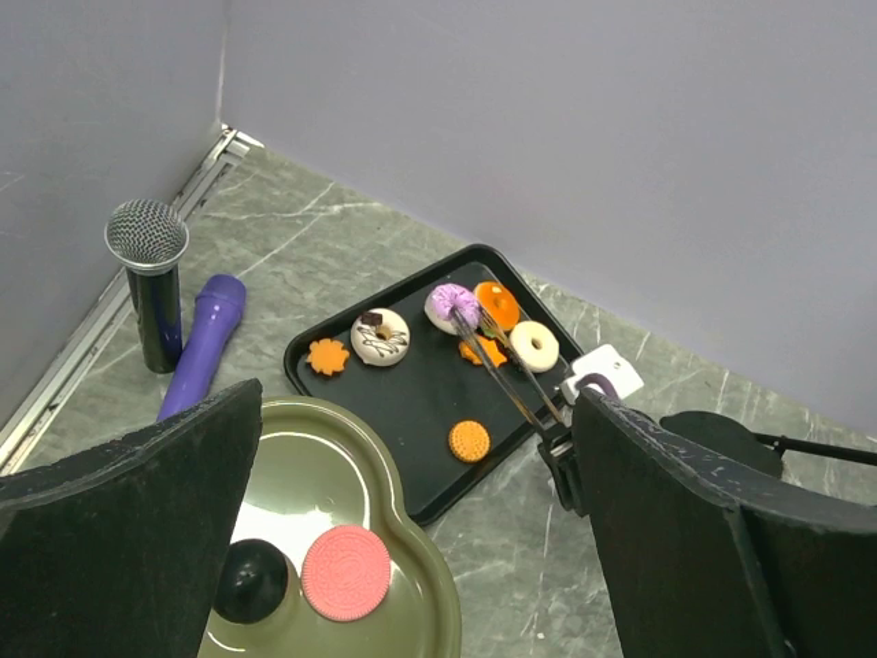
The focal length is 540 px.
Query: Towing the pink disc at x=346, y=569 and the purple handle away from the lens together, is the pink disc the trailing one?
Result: yes
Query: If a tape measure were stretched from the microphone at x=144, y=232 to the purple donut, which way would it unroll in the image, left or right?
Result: right
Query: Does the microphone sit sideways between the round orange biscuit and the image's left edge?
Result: yes
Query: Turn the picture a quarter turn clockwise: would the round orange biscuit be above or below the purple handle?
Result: below
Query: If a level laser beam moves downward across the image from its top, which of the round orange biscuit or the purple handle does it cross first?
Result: the purple handle
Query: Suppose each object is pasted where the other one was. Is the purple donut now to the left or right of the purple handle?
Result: left
